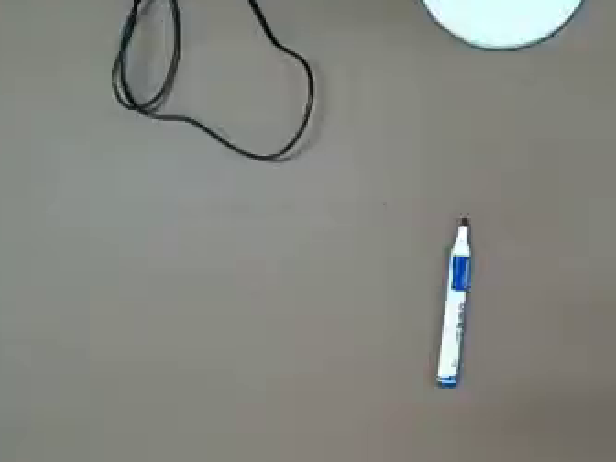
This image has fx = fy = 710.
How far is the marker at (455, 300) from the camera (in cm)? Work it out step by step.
Physical size ≈ 13.6 cm
Edge pixels: (446, 386), (465, 219)
Size in pixels = √((465 − 446)² + (386 − 219)²) = 168 px
Distance from the camera = focal length × physical size / size in pixels = 710 × 13.6 / 168 = 57.5 cm
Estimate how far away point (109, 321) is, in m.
0.598
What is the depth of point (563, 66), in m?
0.559
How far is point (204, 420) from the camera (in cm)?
60.3
